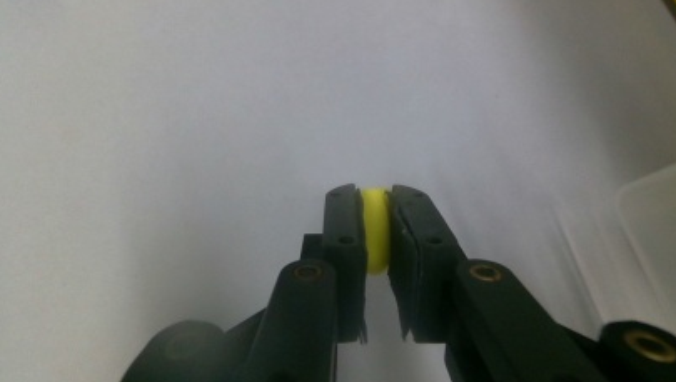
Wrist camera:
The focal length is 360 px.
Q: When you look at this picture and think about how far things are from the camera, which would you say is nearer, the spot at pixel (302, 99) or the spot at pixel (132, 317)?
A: Looking at the spot at pixel (302, 99) and the spot at pixel (132, 317), what sits nearer the lens is the spot at pixel (132, 317).
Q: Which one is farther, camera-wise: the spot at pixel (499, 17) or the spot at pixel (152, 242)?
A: Out of the spot at pixel (499, 17) and the spot at pixel (152, 242), the one further from the camera is the spot at pixel (499, 17).
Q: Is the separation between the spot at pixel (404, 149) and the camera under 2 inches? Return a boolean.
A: false
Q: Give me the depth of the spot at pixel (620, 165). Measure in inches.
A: The camera sees the spot at pixel (620, 165) at a depth of 5.4 inches.
